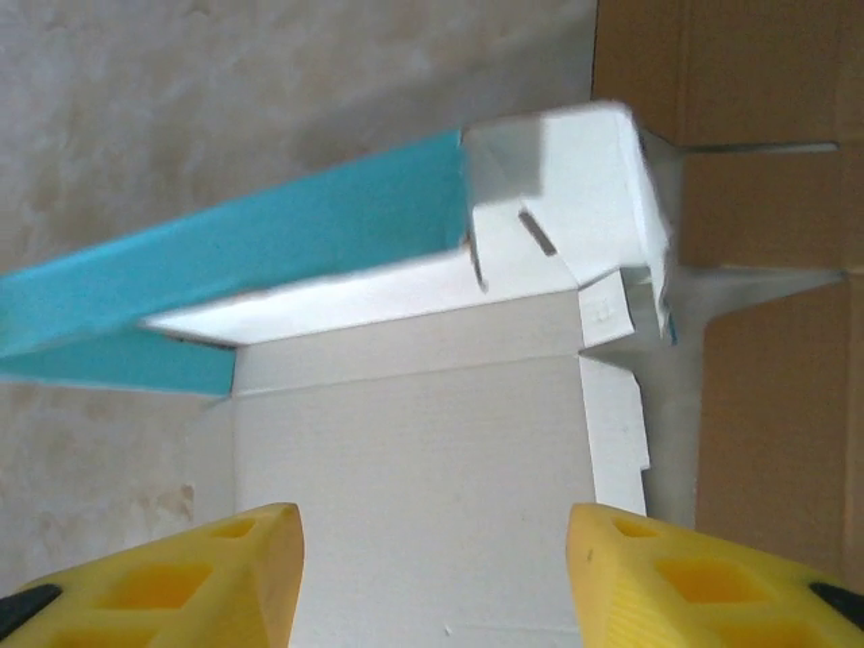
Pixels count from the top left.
In the direction the gripper is pointing, how far off is the box located at [712, 73] (inches)? Answer in a sentence.
In the gripper's forward direction, the gap from the tips to the box located at [712, 73] measures 6.3 in.
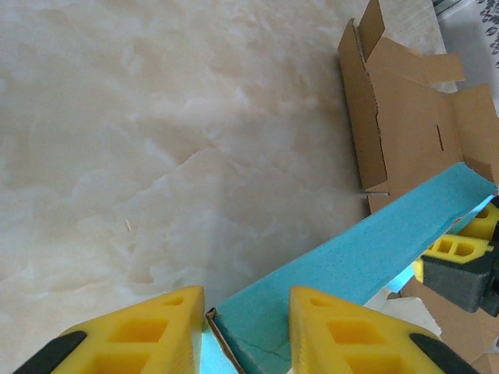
In the direction the gripper is pointing, how far off is the box located at [413, 128] (inches)? Answer in a sentence.
In the gripper's forward direction, the gap from the tips to the box located at [413, 128] measures 12.1 in.
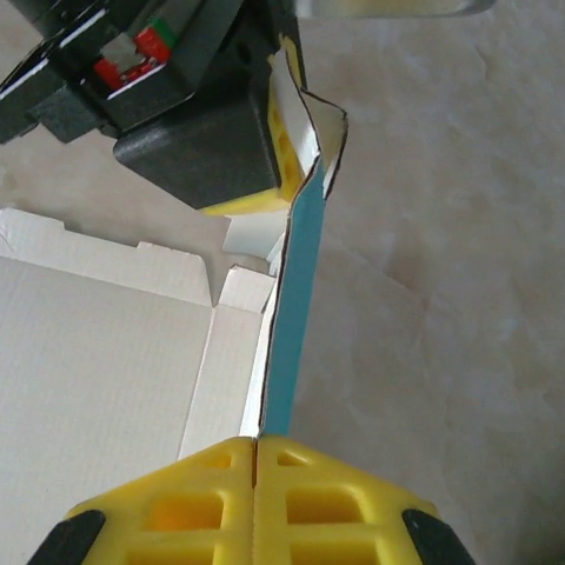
In the direction the gripper is pointing, how far off is the box located at [51, 361] (inches)? Answer in a sentence.
In the gripper's forward direction, the gap from the tips to the box located at [51, 361] measures 4.9 in.
